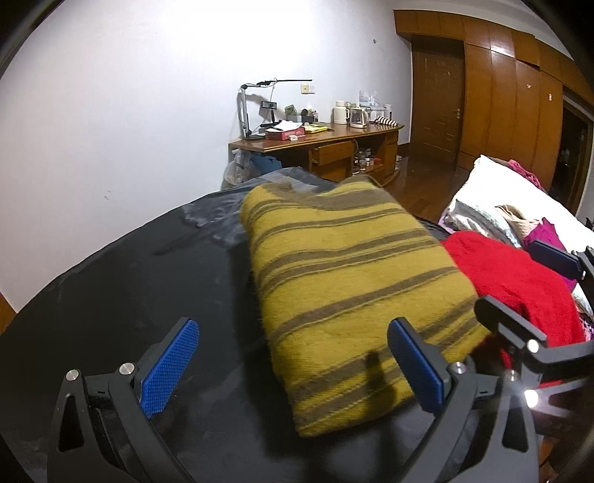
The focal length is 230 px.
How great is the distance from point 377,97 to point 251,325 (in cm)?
304.7

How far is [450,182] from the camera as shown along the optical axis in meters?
2.20

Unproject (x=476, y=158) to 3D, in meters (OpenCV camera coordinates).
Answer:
(2.481, -1.282, 2.129)

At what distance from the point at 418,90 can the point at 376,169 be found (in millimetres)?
2323

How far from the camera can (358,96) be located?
2031 mm

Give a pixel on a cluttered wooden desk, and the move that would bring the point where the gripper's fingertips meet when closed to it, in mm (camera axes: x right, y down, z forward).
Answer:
(327, 145), offset (240, -767, 1292)

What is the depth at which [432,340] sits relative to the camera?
0.392ft

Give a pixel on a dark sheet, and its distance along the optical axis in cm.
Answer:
[130, 297], 25.0 cm

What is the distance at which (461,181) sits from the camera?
2235 millimetres

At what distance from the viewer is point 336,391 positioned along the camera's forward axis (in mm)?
102

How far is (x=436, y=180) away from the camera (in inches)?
88.69

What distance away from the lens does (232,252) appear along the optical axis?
1.000 feet

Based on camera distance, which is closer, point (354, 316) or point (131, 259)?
point (354, 316)

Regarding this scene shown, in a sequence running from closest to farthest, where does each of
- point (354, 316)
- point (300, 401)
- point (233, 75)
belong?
point (300, 401) → point (354, 316) → point (233, 75)

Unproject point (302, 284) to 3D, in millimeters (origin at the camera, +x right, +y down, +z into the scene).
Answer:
(7, 20, 151)

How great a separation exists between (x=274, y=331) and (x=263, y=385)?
7.0 centimetres

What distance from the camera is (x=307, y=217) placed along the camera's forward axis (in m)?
0.21

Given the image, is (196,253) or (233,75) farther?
(233,75)

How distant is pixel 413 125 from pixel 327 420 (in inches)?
163.90
